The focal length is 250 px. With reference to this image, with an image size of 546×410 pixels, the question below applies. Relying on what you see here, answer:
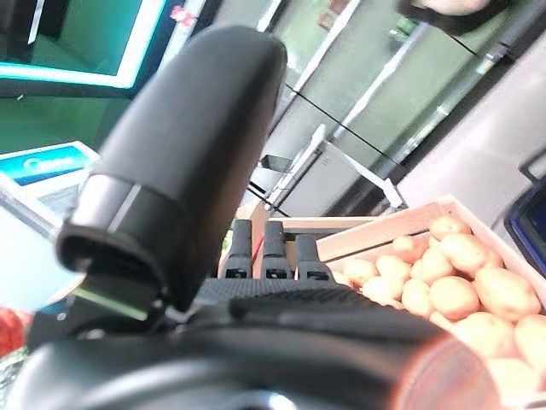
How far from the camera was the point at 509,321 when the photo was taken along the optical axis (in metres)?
0.29

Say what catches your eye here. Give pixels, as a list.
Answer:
- potatoes (461, 289)
